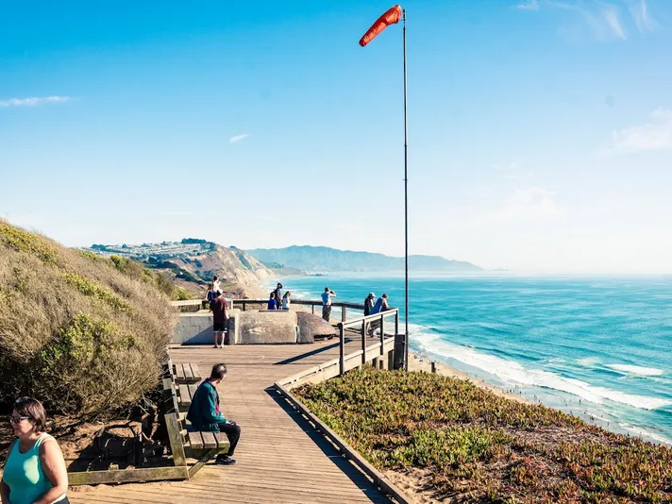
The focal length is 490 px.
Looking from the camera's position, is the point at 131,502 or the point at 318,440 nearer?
the point at 131,502

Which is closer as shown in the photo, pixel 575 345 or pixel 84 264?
pixel 84 264

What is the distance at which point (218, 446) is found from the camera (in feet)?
19.8

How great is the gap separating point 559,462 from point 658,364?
3300cm

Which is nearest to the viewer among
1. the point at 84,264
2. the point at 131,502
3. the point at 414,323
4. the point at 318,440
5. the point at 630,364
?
the point at 131,502

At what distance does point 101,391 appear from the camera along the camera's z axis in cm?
710

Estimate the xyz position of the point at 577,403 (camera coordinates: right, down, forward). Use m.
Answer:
(11.56, 7.27, 23.49)

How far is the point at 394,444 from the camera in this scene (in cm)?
818

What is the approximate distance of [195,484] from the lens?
597 cm

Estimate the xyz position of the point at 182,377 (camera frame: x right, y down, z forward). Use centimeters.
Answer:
(-272, 222, 873)

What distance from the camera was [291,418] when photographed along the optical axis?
28.5 feet

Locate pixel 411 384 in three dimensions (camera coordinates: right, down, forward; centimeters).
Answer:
(187, 326, 1206)

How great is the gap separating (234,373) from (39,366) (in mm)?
5039

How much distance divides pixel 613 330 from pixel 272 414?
5261cm

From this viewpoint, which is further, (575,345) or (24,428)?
(575,345)

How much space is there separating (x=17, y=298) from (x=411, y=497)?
6437mm

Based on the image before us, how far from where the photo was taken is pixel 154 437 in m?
7.28

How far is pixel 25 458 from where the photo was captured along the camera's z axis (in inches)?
133

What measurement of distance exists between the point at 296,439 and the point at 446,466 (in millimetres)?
2313

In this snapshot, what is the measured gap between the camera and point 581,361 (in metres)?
34.8

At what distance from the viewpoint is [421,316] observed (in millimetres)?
68469

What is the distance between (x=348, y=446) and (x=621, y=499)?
3571 millimetres

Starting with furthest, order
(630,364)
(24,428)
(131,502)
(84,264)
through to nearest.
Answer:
(630,364) → (84,264) → (131,502) → (24,428)
